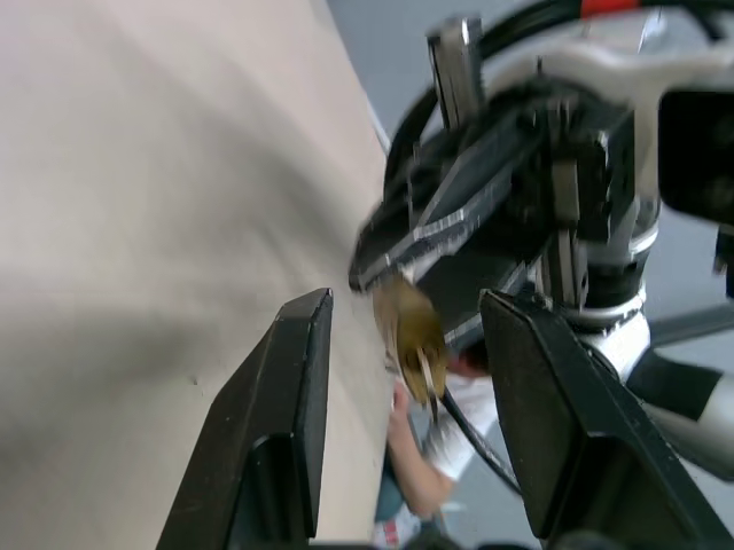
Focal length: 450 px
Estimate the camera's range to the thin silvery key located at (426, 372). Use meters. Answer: Around 0.091 meters
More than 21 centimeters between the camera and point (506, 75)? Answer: Nope
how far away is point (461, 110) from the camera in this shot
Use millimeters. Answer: Around 142 millimeters
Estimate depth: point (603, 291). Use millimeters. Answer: Around 265 millimeters
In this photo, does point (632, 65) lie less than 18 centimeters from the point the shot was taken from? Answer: Yep
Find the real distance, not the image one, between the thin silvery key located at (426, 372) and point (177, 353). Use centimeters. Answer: Around 8.9 centimeters
